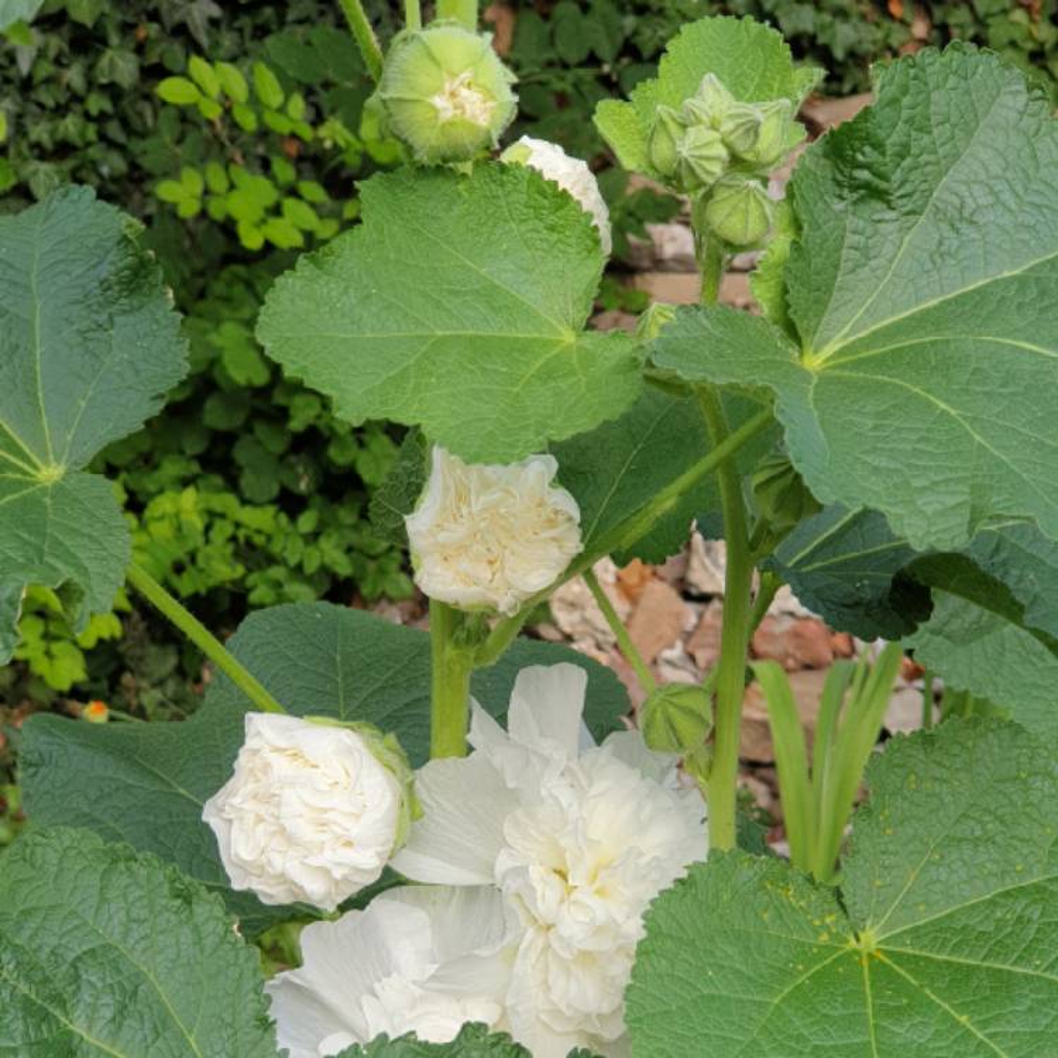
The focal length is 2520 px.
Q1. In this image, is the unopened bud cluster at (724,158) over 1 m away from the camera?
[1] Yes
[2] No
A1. 2

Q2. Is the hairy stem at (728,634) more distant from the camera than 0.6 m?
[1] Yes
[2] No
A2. 1

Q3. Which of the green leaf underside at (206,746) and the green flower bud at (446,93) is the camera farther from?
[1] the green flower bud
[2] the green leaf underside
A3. 2

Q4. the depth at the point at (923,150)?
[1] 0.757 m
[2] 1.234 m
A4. 1

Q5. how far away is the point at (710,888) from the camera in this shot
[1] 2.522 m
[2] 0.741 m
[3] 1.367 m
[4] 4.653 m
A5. 2

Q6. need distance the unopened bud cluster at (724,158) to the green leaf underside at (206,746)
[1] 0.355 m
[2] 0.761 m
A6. 1

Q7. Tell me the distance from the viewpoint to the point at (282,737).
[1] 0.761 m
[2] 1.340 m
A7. 1

